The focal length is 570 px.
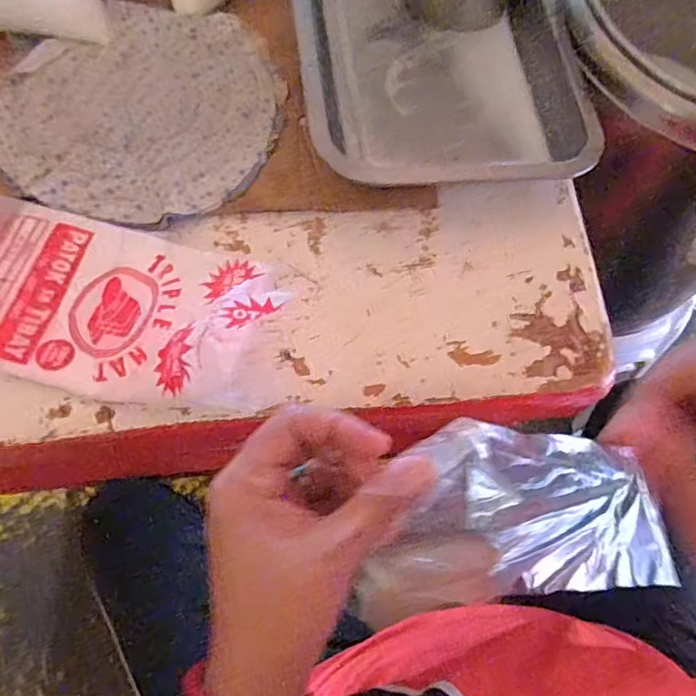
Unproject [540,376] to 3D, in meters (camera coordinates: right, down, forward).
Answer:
(0.116, 0.017, 0.329)

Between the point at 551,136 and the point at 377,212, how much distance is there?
13.5 cm

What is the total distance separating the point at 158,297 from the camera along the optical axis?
0.328m

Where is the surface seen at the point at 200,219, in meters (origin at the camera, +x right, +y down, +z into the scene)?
(-0.092, -0.082, 0.366)

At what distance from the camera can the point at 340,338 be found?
1.129 feet

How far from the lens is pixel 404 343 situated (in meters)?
0.341

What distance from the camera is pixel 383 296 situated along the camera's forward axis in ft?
1.155

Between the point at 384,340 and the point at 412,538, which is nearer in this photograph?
the point at 412,538

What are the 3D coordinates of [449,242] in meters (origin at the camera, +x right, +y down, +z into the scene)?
(0.067, -0.069, 0.362)

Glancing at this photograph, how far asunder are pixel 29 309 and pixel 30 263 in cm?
3.0

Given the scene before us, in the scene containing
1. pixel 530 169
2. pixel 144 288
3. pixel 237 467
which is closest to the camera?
pixel 237 467

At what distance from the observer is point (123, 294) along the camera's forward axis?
336mm

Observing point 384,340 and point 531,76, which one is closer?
point 384,340

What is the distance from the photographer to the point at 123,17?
41.1 cm

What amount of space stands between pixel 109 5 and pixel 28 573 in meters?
0.951

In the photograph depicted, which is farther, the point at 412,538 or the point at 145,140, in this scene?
the point at 145,140

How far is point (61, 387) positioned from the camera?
12.83 inches

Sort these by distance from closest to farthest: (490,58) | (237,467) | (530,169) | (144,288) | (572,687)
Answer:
(237,467) < (572,687) < (144,288) < (530,169) < (490,58)

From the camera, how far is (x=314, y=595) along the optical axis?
237mm

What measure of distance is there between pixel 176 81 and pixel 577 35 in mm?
279

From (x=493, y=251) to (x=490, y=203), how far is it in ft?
0.115

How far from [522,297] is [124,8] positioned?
0.349m

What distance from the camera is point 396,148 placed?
14.95 inches
